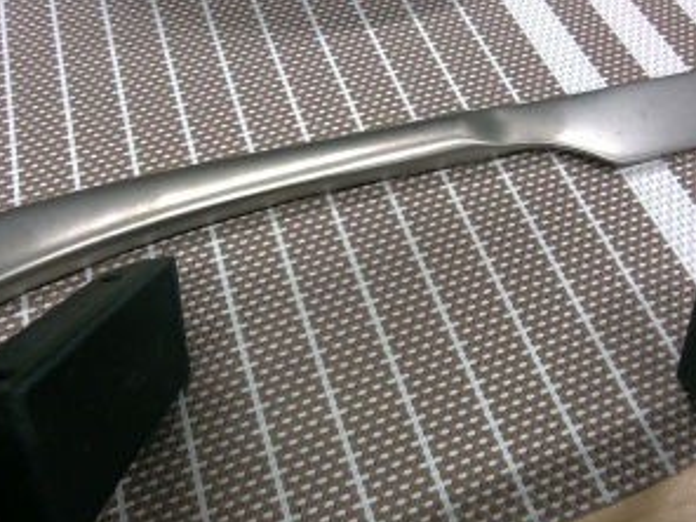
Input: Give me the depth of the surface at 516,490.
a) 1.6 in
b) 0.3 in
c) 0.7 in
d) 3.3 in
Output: d
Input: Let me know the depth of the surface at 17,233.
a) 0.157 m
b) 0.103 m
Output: b
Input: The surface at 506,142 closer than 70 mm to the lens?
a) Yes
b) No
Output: b
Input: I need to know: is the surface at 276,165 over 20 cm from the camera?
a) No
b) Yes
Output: a
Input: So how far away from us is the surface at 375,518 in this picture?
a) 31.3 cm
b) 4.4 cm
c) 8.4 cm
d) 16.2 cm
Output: c
